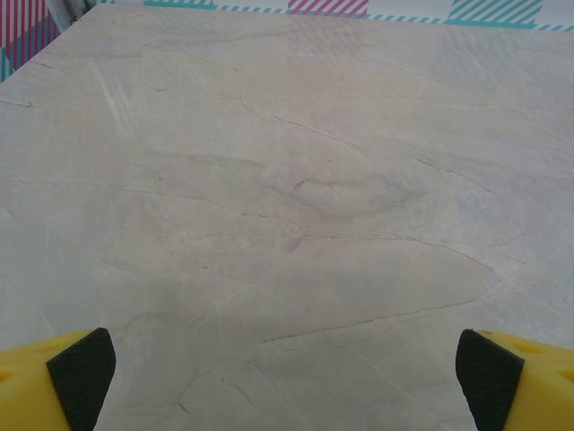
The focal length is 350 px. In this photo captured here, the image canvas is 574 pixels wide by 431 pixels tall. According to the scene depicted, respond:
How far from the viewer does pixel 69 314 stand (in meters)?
0.160

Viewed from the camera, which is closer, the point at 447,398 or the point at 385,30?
the point at 447,398

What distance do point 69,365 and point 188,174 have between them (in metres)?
0.152

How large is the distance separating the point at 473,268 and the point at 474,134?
0.366ft

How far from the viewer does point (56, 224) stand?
0.192 meters

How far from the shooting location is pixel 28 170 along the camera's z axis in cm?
21.9

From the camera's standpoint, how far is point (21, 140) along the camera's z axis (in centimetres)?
23.8

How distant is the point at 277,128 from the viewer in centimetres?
24.4

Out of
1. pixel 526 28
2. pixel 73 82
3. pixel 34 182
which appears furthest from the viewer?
pixel 526 28

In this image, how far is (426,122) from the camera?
24.7 centimetres

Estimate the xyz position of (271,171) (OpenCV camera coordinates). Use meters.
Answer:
(-0.007, -0.027, 0.217)

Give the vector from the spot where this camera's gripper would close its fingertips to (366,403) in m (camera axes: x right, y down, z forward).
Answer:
(0.032, 0.038, 0.044)

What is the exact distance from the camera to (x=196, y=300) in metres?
0.164

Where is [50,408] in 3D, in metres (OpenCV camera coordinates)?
(-0.046, 0.038, 0.069)

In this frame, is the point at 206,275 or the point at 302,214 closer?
the point at 206,275

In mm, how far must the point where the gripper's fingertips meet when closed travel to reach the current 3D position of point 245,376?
60

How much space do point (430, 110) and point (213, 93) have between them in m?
0.163

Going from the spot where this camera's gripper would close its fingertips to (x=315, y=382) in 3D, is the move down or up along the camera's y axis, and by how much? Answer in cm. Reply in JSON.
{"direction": "down", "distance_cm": 3.2}

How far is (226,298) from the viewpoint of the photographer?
0.164 meters

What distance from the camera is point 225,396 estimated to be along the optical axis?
13.8cm

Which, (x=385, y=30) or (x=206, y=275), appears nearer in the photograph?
(x=206, y=275)

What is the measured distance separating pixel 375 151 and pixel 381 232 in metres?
0.065

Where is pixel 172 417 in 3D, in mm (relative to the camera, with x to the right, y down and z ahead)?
(-42, 77, 134)

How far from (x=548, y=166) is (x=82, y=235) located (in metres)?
0.280

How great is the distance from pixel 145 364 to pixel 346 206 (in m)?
0.127

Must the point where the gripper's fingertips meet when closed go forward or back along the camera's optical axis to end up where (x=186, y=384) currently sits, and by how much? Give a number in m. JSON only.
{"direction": "forward", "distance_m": 0.048}

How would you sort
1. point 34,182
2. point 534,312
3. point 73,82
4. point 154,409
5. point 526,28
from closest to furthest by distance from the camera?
point 154,409 → point 534,312 → point 34,182 → point 73,82 → point 526,28
